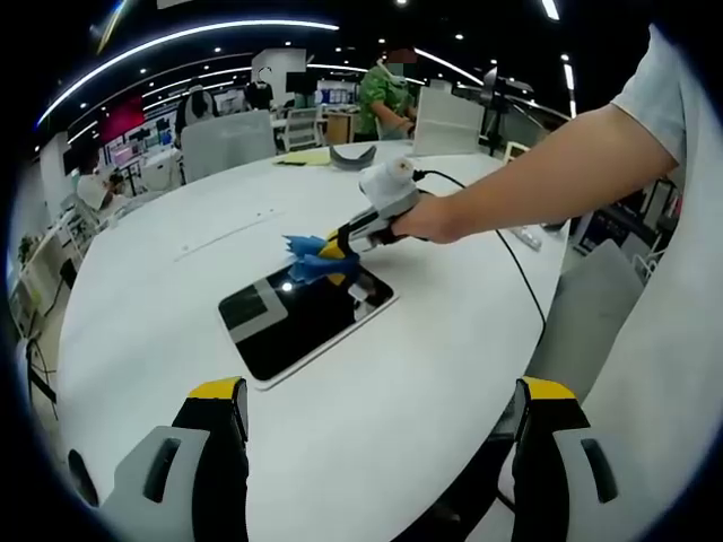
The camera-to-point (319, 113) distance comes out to 257.0 cm.
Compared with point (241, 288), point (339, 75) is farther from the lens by 402.3 cm.
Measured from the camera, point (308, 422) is 21.1 cm away.
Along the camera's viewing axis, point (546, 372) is 24.9 cm out.
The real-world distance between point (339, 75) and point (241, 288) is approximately 652.6 cm.
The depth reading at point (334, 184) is 68.0 cm.
